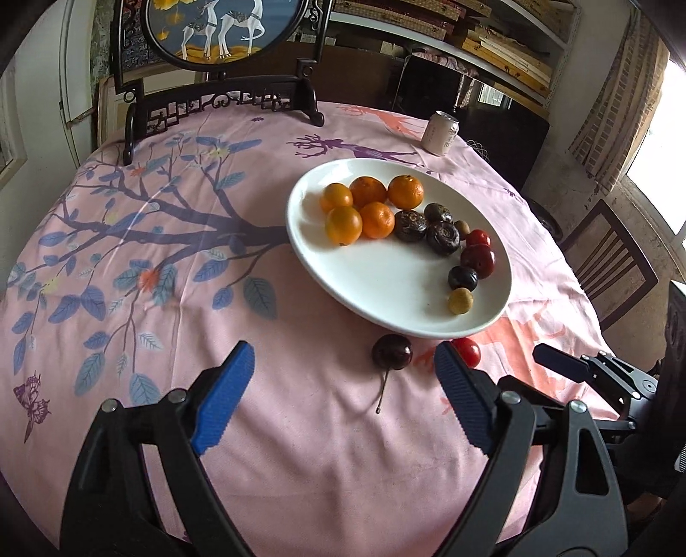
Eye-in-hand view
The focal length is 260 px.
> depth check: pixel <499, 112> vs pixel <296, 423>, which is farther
pixel <499, 112>
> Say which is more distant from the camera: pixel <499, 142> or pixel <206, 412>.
pixel <499, 142>
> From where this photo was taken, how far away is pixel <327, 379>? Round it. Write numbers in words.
eighteen centimetres
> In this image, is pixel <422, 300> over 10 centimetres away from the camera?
yes
